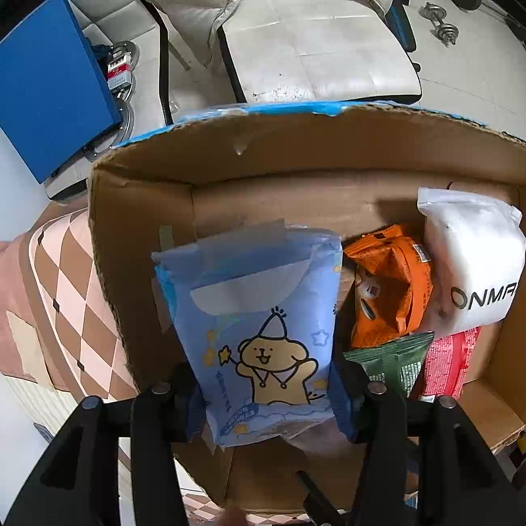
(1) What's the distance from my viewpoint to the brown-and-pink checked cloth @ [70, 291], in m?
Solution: 0.199 m
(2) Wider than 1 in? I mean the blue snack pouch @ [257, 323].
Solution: Yes
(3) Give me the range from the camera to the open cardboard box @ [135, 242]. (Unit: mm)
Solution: 94 mm
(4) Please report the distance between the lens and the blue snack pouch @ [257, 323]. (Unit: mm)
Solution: 84 mm
